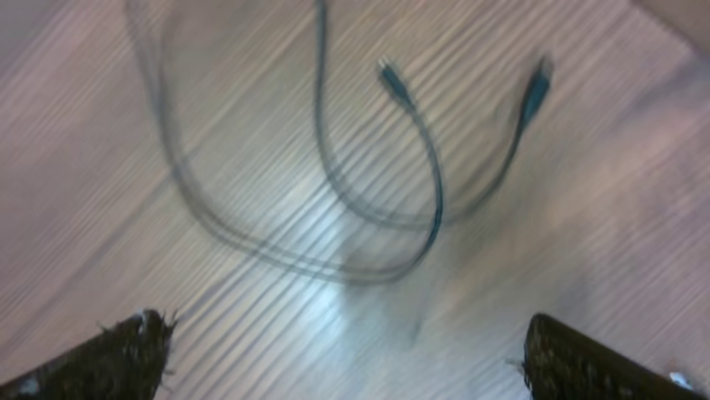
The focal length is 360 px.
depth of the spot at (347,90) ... 24.3 centimetres
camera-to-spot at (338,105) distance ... 24.4 centimetres
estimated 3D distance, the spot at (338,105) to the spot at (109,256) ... 19.6 centimetres
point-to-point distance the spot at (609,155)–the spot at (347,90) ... 17.1 centimetres
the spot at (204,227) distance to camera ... 24.9 centimetres
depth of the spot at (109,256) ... 25.6 centimetres
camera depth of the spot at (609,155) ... 22.2 centimetres
